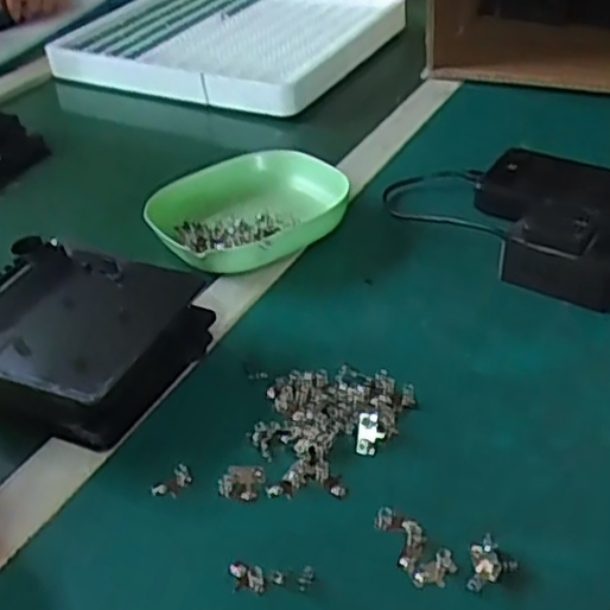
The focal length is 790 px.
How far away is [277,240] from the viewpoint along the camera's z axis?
21.00 inches

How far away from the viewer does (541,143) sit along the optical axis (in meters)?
0.768

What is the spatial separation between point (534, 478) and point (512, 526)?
3.3 centimetres

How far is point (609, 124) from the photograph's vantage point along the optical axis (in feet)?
2.435

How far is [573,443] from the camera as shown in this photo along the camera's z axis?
41.5 centimetres

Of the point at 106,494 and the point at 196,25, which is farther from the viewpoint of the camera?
the point at 196,25

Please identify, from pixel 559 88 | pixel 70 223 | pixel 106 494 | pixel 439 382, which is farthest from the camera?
pixel 559 88

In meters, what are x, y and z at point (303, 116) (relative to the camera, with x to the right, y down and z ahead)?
(-0.002, -0.180, 0.758)

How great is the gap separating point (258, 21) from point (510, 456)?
2.128 ft

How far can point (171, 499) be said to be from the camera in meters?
0.403

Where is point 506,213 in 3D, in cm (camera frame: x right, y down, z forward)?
(15.0, -6.9, 58.7)

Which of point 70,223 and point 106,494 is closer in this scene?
point 106,494

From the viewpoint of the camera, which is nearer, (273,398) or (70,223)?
(273,398)

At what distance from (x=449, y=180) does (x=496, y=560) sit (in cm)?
34.8

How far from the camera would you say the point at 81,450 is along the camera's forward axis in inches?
17.07

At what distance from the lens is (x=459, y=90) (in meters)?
0.776

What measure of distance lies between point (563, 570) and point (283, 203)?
364 mm

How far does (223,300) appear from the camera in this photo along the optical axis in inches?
21.08

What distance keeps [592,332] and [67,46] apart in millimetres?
615

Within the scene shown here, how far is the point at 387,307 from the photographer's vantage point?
522mm

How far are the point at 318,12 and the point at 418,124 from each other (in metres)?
0.261

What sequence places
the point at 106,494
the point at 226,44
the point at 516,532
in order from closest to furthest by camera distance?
the point at 516,532 < the point at 106,494 < the point at 226,44

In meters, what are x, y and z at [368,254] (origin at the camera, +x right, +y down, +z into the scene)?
(0.046, -0.036, 0.564)
